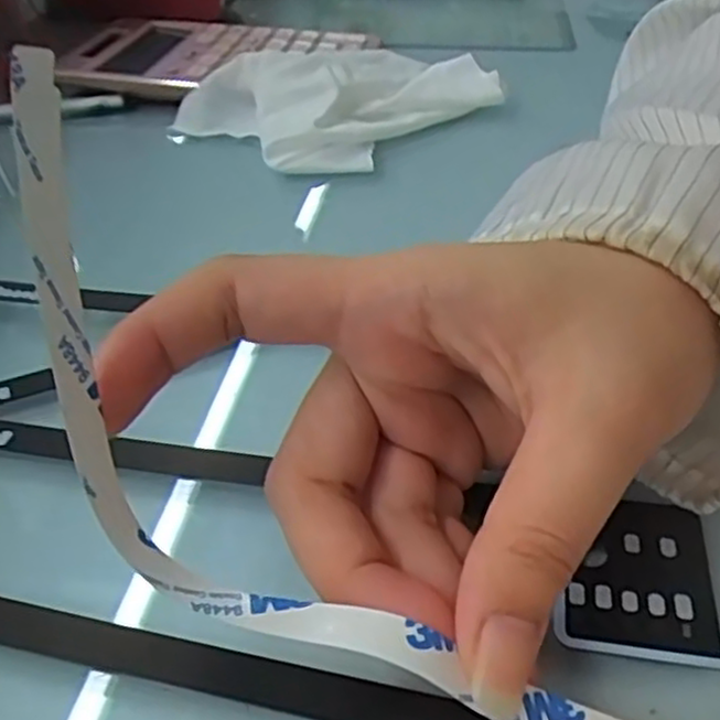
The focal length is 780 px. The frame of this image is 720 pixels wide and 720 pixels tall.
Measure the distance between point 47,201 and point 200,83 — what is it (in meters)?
0.313

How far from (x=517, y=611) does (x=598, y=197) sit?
0.320 feet

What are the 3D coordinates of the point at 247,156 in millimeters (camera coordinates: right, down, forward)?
(-59, -107, 410)

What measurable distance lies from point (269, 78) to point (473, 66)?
11.2 centimetres

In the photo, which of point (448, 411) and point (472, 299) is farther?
point (448, 411)

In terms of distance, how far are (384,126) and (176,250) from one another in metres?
0.142

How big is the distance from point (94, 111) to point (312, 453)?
0.342 m

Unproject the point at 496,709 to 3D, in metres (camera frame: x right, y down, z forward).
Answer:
(0.025, 0.064, 0.145)

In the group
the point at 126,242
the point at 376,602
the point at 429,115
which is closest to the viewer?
the point at 376,602

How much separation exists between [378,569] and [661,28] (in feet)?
0.918

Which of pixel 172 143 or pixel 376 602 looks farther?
pixel 172 143

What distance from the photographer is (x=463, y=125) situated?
0.407m

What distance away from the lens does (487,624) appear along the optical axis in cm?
14.8

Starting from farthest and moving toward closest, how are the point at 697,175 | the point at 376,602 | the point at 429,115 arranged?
the point at 429,115
the point at 697,175
the point at 376,602

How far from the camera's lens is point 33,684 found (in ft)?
0.573

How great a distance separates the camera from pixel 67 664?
177 millimetres

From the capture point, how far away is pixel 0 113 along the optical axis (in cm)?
43.0

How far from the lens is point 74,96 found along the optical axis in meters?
0.437

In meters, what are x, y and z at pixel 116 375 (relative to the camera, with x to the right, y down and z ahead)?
(-0.049, 0.003, 0.160)

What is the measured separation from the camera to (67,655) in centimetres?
17.9

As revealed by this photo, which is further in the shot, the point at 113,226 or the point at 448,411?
the point at 113,226

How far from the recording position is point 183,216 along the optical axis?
0.439 m

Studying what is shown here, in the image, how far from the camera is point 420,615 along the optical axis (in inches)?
6.01
